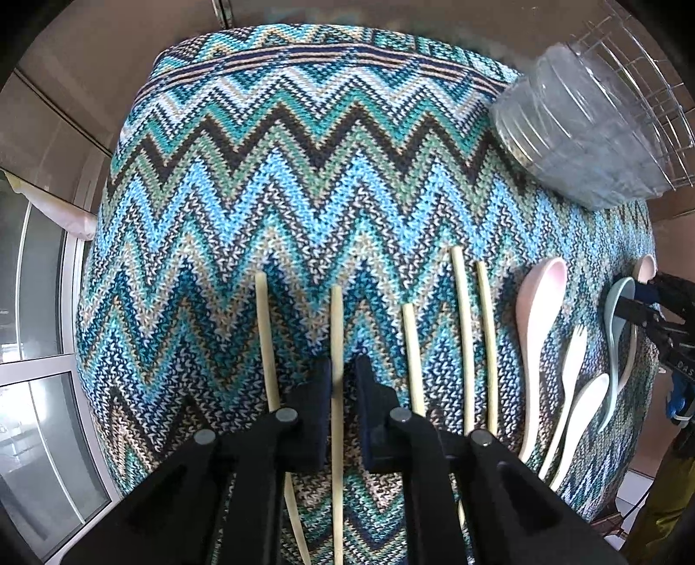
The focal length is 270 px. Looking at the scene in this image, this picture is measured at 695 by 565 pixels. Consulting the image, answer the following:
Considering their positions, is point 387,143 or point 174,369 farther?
point 387,143

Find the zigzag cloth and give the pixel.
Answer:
(304, 174)

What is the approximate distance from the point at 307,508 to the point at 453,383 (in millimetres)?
109

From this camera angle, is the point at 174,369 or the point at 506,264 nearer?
the point at 174,369

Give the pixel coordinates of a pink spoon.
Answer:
(539, 313)

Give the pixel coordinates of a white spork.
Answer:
(569,370)

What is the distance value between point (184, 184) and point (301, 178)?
0.065m

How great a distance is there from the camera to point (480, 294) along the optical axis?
0.421 ft

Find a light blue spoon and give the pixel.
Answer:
(614, 330)

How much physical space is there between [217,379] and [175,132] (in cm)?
14.5

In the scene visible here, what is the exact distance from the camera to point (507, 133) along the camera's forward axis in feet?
0.409

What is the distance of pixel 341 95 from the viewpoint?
128mm

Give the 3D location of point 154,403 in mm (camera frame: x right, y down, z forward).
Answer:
(-98, 57, 103)

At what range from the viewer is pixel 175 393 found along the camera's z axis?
107 mm

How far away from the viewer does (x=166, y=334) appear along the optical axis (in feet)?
0.359

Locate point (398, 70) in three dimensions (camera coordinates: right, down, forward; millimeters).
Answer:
(38, -153, 134)

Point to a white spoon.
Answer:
(587, 413)

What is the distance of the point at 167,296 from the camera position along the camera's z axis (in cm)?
11.1

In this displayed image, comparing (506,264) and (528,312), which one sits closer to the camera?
(528,312)

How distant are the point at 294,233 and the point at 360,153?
0.183ft

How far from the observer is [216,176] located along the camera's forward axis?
0.388 ft

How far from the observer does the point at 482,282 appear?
0.126m
